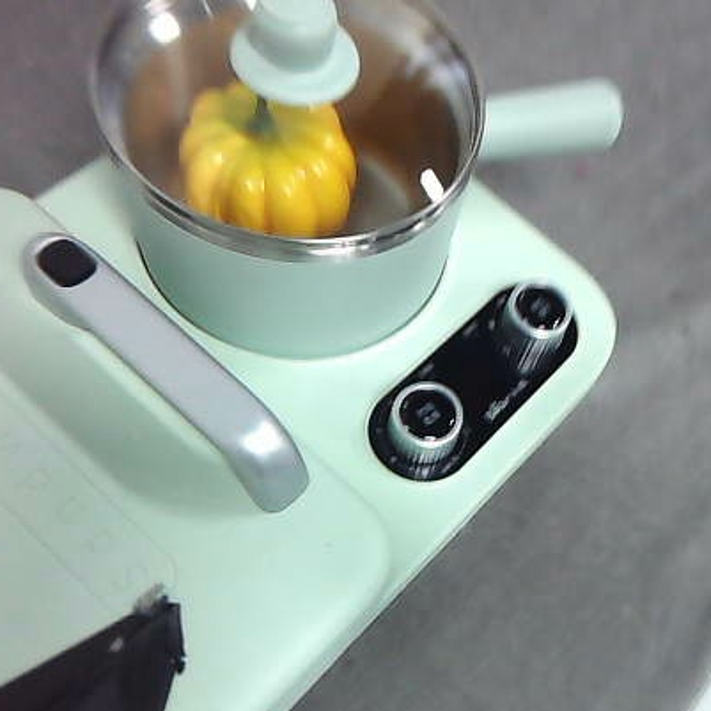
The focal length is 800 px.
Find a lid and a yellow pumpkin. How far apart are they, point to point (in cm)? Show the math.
Lid: pixel (307, 125), depth ≈ 36.9 cm
Yellow pumpkin: pixel (268, 167), depth ≈ 36.0 cm
Gap across the image ≈ 2.7 cm
Depth gap = 36.9 − 36.0 = 0.9 cm
Total distance = √(gap across the image² + depth gap²) = √(2.7² + 0.9²) = 2.8 cm
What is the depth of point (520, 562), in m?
0.423
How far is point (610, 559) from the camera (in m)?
0.434
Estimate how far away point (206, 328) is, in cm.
37.3
